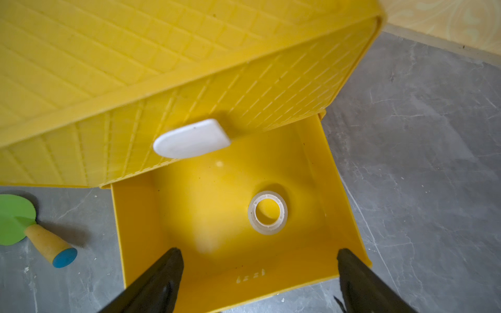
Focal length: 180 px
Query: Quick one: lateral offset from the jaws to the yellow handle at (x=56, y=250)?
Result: 27.7 cm to the left
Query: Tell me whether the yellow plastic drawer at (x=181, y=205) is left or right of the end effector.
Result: left
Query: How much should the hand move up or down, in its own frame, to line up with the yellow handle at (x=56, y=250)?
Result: 12.8 cm down
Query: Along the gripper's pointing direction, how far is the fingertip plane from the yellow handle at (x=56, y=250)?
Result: roughly 9.9 cm
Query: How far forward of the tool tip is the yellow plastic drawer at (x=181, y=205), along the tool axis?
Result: roughly 9.0 cm
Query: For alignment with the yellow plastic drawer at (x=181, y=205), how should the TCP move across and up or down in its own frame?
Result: 8.4 cm to the left, then 4.5 cm down
